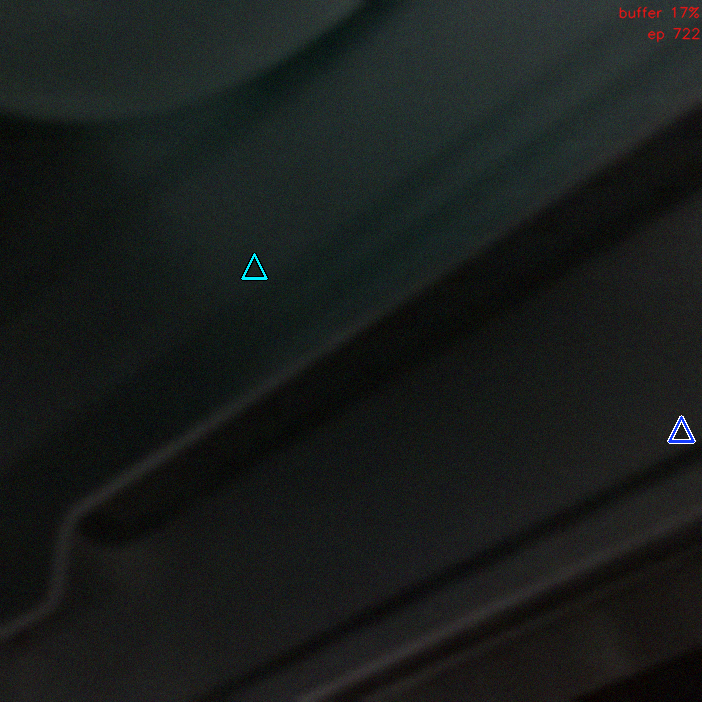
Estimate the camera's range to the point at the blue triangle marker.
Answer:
~12.5 centimetres
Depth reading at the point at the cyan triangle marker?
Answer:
~9.3 centimetres
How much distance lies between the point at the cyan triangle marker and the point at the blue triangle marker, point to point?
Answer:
~6.7 centimetres
